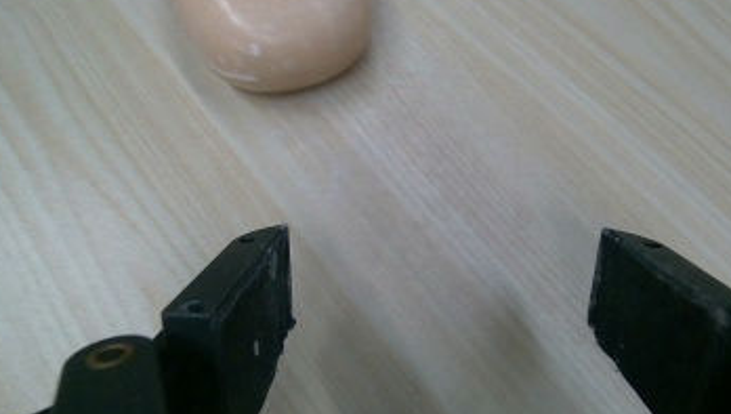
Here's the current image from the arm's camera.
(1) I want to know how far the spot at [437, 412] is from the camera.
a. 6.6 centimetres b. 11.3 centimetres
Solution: b
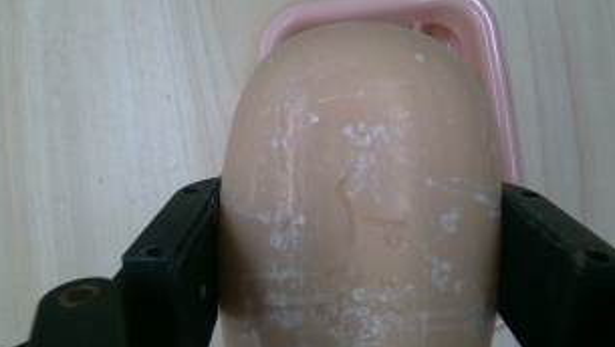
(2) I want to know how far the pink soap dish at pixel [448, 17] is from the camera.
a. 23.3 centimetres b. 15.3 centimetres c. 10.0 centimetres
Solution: b
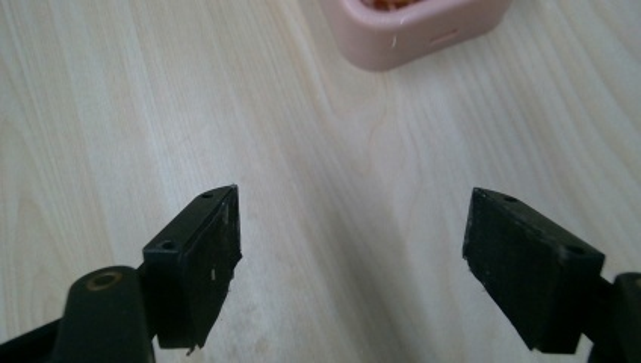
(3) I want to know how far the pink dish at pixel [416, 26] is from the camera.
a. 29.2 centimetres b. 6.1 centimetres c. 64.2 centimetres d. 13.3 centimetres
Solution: d
